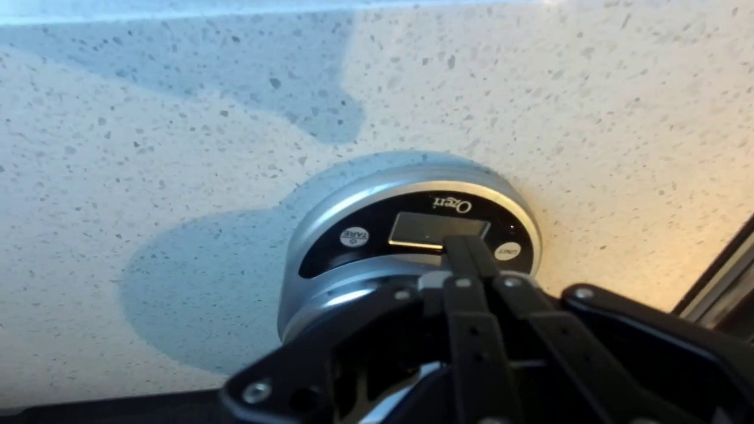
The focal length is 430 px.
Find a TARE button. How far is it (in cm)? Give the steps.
Pixel: (354, 236)
Endpoints: (339, 237), (369, 237)
Size in pixels = 369 - 339 = 30 px
Real size ≈ 1.5 cm
Distance from the camera = focal length * real size / size in pixels = 430 * 1.5 / 30 = 21.5 cm
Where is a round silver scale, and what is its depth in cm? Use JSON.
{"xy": [424, 176], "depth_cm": 21.2}
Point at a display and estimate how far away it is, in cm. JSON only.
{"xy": [433, 228], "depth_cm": 23.0}
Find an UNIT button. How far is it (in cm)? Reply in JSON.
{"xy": [508, 251], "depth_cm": 24.9}
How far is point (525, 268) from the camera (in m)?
0.261
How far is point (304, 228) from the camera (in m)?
0.226
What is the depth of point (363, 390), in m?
0.110
